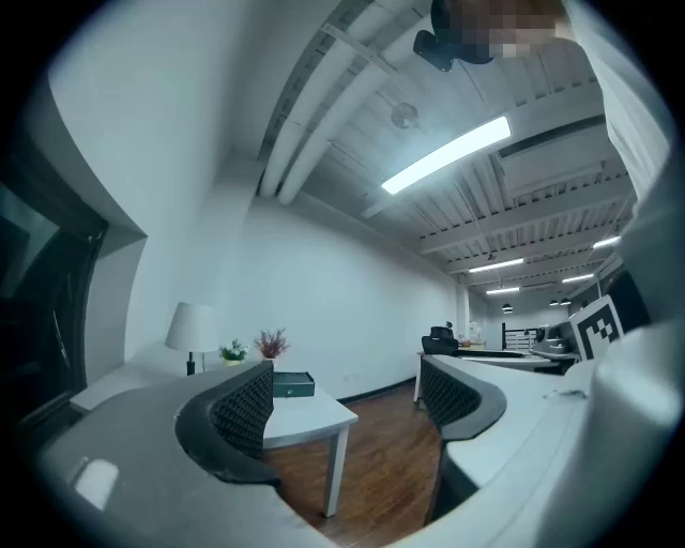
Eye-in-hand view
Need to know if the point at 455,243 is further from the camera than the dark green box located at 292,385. yes
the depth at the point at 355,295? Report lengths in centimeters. Estimated at 210.1 cm.
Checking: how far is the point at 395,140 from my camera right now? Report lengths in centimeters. 136.1 cm from the camera.
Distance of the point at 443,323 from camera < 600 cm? yes
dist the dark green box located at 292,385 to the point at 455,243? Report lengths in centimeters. Around 300.7 cm.
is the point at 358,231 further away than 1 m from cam yes
